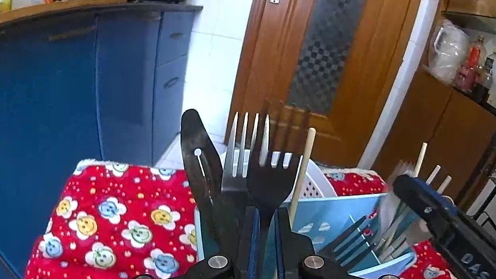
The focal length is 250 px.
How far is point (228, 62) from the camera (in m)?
1.259
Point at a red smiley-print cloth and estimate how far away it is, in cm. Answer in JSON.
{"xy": [120, 223], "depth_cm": 25.4}
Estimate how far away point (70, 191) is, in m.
0.263
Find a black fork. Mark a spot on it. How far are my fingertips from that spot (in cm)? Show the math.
Where the fingertips would meet: at (268, 214), depth: about 13.1 cm
Black fork: at (270, 183), depth: about 12.2 cm
Forward = object depth - fingertip depth = 12.2 - 13.1 = -0.9 cm
Right of the fingertips: about 0.1 cm
Down from the fingertips: about -1.8 cm
Straight-line distance = sqrt(forward^2 + right^2 + down^2) = sqrt((-0.9)^2 + 0.1^2 + (-1.8)^2) = 2.0 cm
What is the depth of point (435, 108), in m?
0.892
